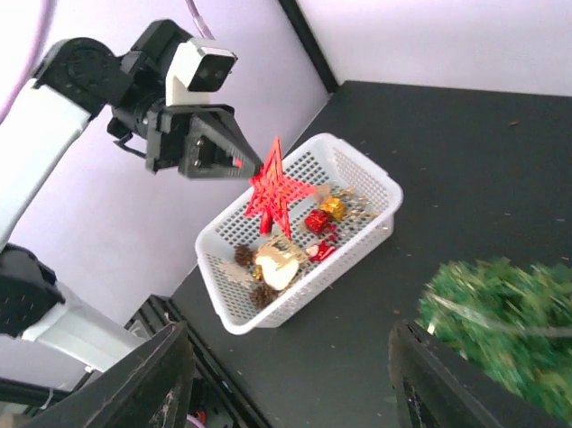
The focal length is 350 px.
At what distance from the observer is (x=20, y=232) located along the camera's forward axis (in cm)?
63.8

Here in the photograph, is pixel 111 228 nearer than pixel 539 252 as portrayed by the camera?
No

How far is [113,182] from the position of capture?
2.344 feet

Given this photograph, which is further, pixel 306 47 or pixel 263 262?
pixel 306 47

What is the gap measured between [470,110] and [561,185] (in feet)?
0.750

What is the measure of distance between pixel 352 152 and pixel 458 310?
15.99 inches

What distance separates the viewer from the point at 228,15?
0.757 meters

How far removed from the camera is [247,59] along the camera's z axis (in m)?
0.818

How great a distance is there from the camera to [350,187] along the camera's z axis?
0.701 metres

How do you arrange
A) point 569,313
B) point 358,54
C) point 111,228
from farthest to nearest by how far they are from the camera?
point 358,54, point 111,228, point 569,313

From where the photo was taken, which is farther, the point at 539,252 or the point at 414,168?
the point at 414,168

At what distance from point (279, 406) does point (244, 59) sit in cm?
71.8

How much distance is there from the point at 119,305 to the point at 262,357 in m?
0.402

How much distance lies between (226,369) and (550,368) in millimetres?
535

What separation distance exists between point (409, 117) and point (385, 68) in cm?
15.6

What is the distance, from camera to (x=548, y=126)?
57.6 cm

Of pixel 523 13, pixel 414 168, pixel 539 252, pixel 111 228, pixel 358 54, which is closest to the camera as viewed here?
pixel 539 252

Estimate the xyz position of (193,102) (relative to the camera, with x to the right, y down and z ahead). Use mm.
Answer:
(-90, -108, 340)

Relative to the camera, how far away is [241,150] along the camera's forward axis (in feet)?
1.061

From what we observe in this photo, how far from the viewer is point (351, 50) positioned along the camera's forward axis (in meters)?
0.841

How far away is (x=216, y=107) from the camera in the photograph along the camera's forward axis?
0.363m

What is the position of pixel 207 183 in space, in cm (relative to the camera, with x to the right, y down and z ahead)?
(-18.9, -7.4, 85.5)

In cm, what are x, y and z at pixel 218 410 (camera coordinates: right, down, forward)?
(-11.3, 33.0, 58.4)
